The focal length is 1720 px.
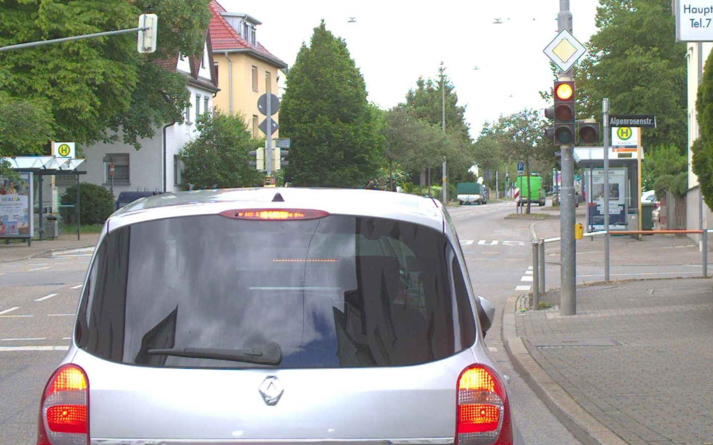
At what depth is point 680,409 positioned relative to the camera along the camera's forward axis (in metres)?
11.9

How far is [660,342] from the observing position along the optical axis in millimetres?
17557

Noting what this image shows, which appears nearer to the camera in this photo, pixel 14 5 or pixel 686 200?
pixel 686 200

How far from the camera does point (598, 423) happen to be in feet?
36.8

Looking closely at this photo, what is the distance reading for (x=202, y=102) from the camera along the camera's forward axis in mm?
75924

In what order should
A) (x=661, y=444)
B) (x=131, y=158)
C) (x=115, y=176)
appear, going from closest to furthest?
(x=661, y=444) → (x=131, y=158) → (x=115, y=176)

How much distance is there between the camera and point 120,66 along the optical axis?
6397 centimetres

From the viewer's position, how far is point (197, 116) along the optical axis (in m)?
75.5

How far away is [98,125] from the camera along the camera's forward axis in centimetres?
6466

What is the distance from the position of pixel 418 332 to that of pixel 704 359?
10.3 metres

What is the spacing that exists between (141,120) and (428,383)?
213 ft

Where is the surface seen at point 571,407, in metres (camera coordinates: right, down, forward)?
(1.53, 1.31, 12.25)

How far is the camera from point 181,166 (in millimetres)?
79747

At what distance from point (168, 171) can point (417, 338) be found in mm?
74521

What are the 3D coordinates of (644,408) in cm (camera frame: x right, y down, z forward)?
(202, 130, 1206)

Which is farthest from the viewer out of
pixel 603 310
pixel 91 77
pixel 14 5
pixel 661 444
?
pixel 14 5

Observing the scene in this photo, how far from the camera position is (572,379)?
14.0m

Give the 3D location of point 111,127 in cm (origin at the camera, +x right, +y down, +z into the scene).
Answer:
(-945, -366, 6639)

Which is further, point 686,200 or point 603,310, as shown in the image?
point 686,200

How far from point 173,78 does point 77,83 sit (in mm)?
8185

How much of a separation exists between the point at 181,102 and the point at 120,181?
5595 mm

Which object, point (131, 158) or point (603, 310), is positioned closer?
point (603, 310)

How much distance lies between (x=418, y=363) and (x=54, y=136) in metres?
57.5
